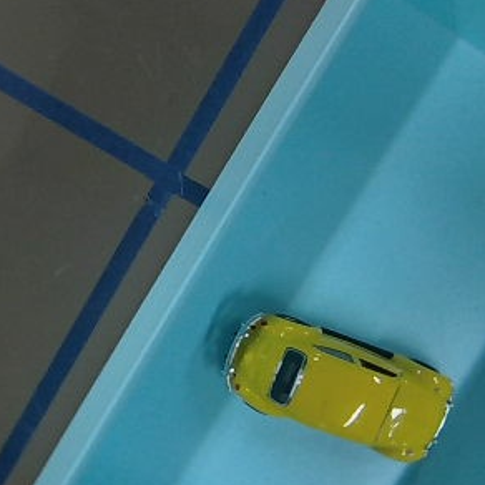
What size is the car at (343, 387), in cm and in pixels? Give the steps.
True size ≈ 10.7 cm
Edge pixels: (231, 348), (444, 423)
Size in pixels = √((444 - 231)² + (423 - 348)²) = 226 px
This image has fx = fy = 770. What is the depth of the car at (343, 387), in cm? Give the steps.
Depth = focal length · true size / size in pixels = 770 · 10.7 / 226 = 36.5 cm
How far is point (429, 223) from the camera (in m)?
0.37
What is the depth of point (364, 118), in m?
0.36
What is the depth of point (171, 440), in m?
0.38
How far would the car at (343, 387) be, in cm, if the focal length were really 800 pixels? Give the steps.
Depth = focal length · true size / size in pixels = 800 · 10.7 / 226 = 37.9 cm
